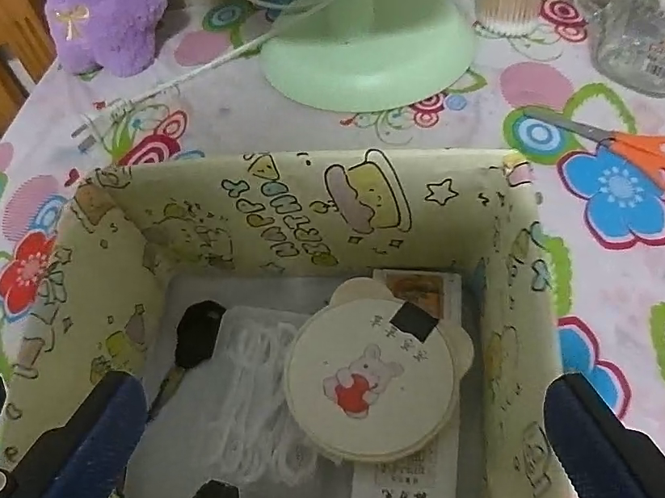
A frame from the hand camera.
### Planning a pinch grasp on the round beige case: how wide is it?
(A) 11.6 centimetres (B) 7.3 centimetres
(B) 7.3 centimetres

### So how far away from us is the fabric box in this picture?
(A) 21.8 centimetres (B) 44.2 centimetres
(A) 21.8 centimetres

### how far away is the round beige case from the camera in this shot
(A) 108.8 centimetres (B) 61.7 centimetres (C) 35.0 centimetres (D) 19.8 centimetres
(D) 19.8 centimetres

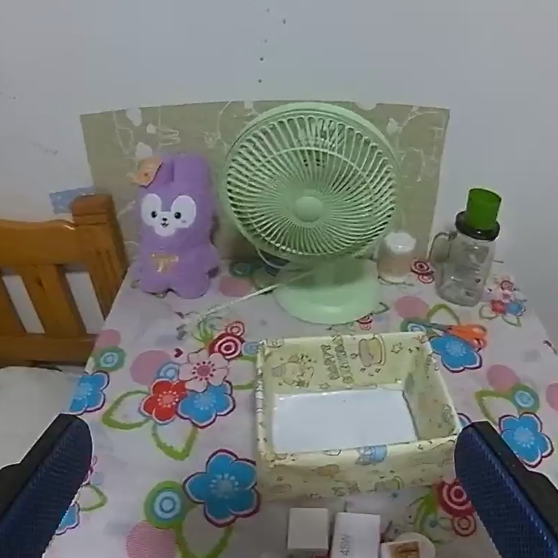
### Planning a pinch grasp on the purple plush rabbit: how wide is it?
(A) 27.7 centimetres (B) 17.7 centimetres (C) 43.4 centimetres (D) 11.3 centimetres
(D) 11.3 centimetres

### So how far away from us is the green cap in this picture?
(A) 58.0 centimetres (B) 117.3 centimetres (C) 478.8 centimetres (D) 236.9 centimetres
(A) 58.0 centimetres

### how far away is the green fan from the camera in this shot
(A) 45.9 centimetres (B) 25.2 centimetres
(A) 45.9 centimetres

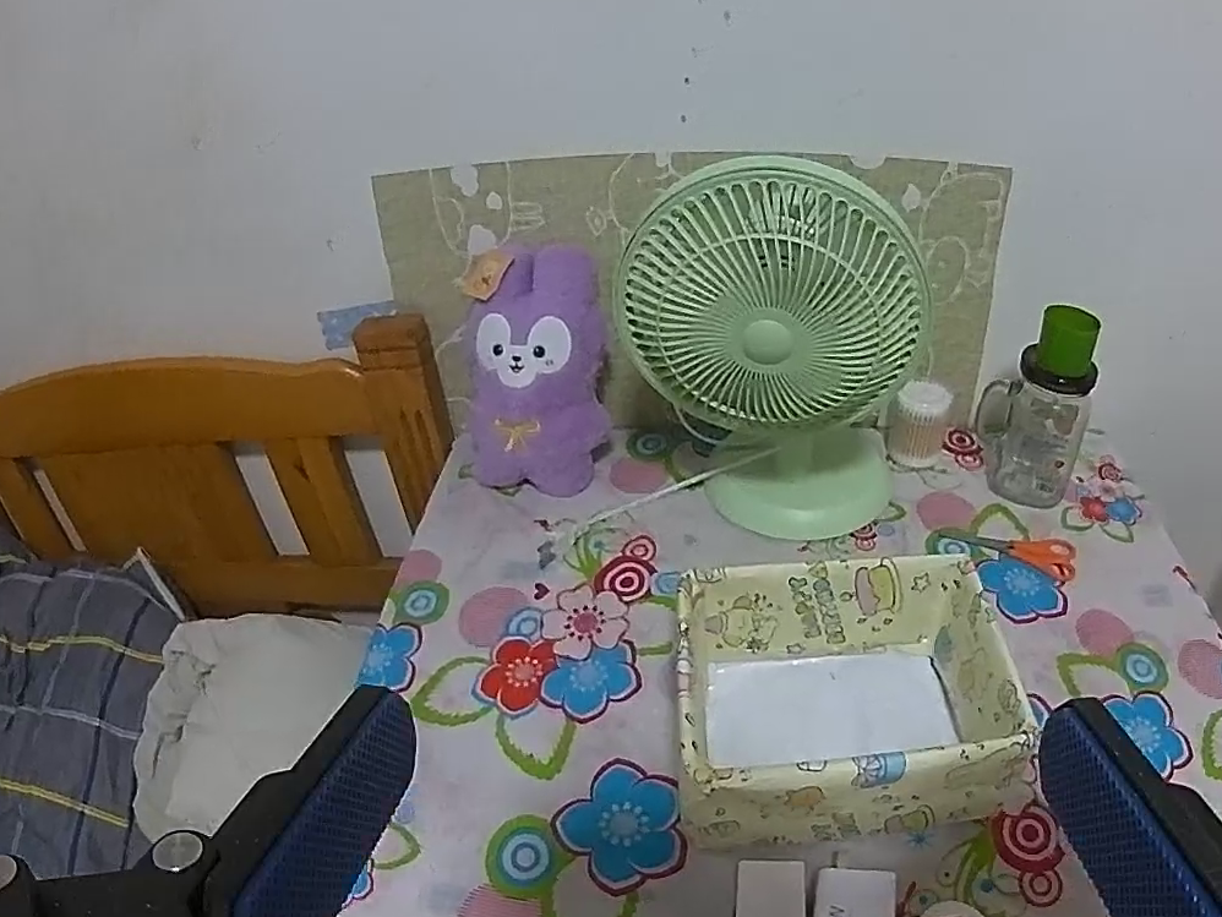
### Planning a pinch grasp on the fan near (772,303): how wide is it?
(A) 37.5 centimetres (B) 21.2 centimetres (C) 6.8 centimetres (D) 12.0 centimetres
(B) 21.2 centimetres

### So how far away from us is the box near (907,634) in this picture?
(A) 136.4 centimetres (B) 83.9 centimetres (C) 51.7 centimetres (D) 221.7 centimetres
(C) 51.7 centimetres

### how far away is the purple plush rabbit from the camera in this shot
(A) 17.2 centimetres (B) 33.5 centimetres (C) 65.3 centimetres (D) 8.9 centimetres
(C) 65.3 centimetres

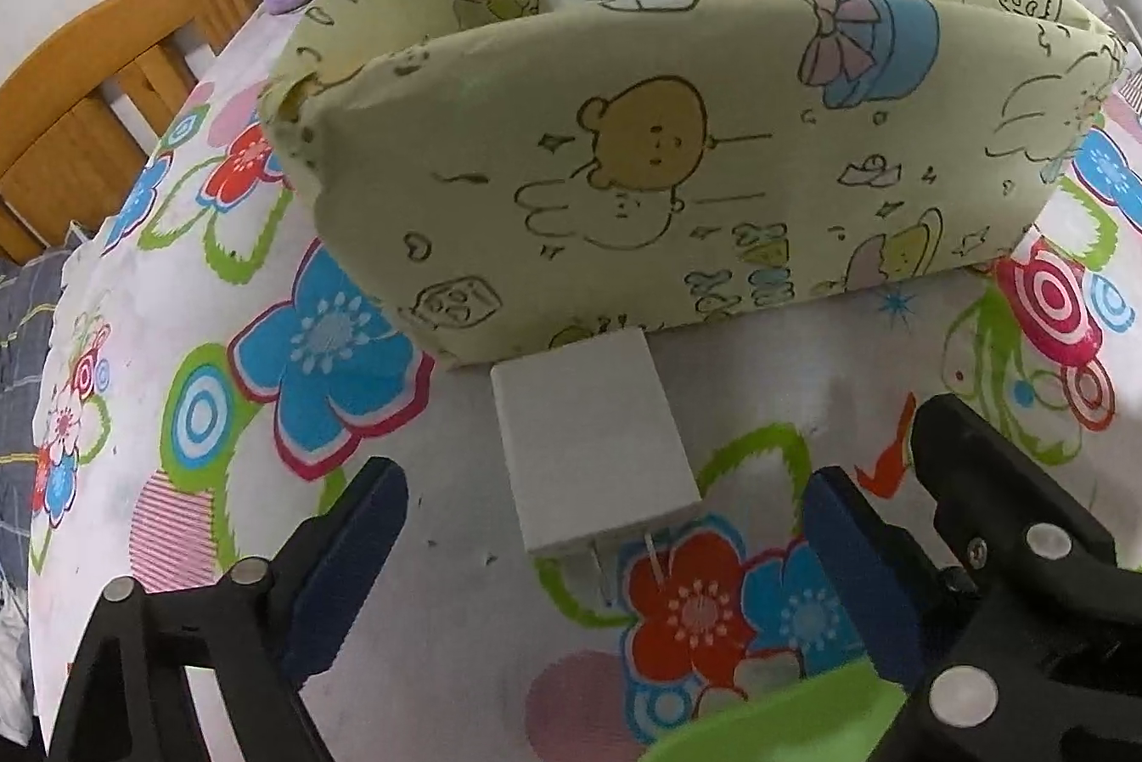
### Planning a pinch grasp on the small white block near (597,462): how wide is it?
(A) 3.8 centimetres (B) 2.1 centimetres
(A) 3.8 centimetres

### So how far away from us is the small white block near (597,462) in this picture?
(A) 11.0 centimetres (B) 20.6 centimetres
(A) 11.0 centimetres

